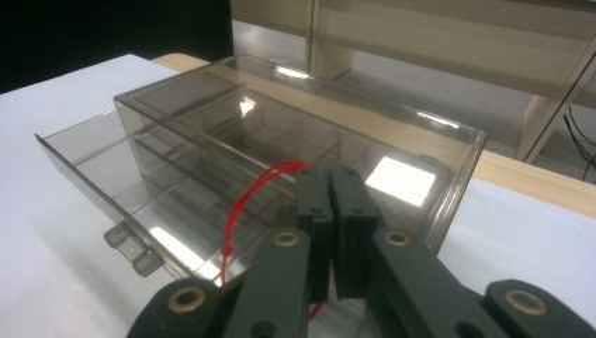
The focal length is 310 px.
What is the Euclidean distance between the surface at x=331, y=233 and the surface at x=38, y=28? Reply in plain English.
About 96.9 cm apart.
Say which is more distant from the camera: the surface at x=52, y=144 or the surface at x=331, y=233. Reply in plain English.
It would be the surface at x=52, y=144.
Judging by depth only, is the surface at x=342, y=130 nearer to the viewer than the surface at x=162, y=20? Write 1 for yes and 0 for no.
1
Distance, the surface at x=162, y=20 to the surface at x=52, y=144? Reply in plain English.
I'd say 98.0 cm.
Which is closer to the camera if you compare the surface at x=89, y=157 and the surface at x=211, y=40? Reply in plain English.
The surface at x=89, y=157 is closest.
